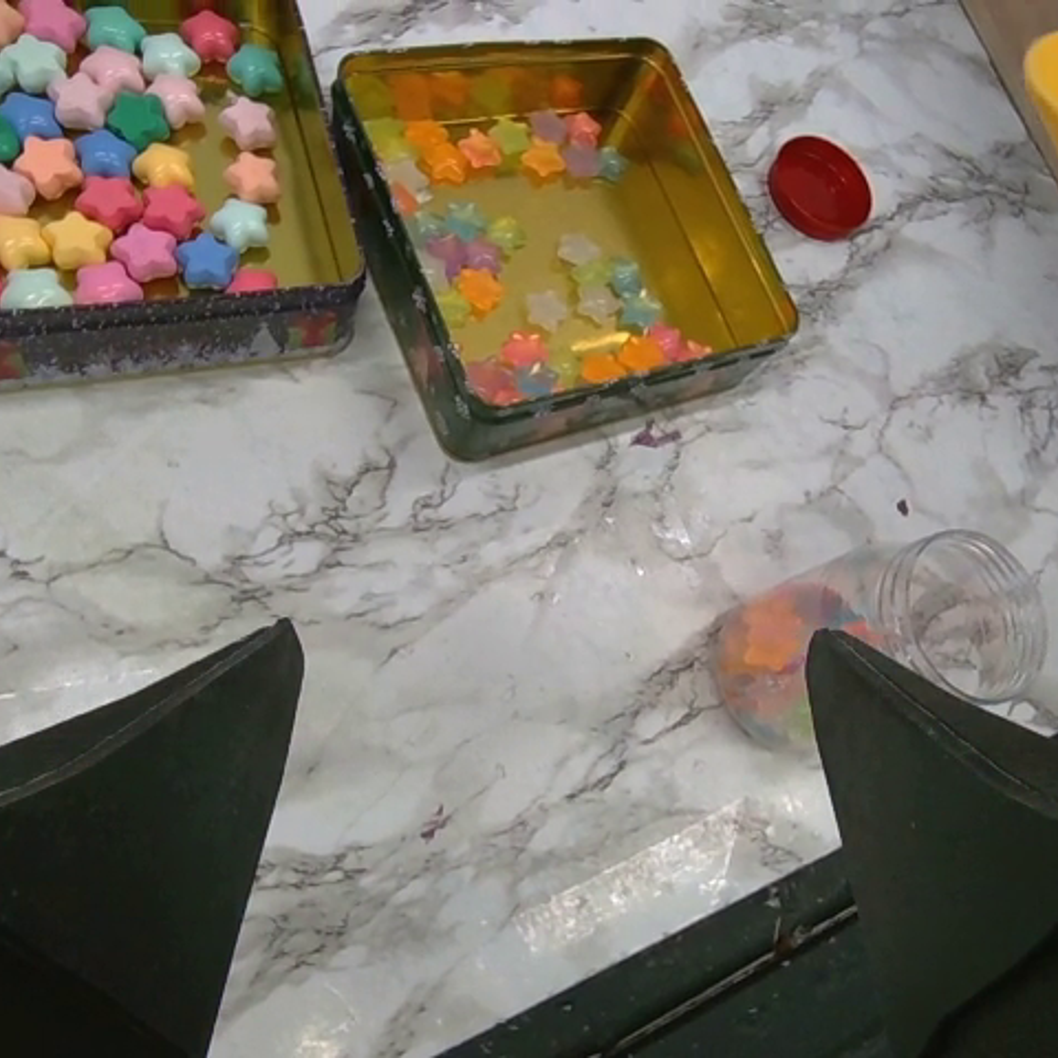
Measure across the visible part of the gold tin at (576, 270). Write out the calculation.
Physical span ≈ 18.1 cm
Edges: (511, 42), (618, 417)
Span in the image = √((618 − 511)² + (417 − 42)²) = 390 px
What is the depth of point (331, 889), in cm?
31.3
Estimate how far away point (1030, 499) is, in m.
0.50
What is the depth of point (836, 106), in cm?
54.2
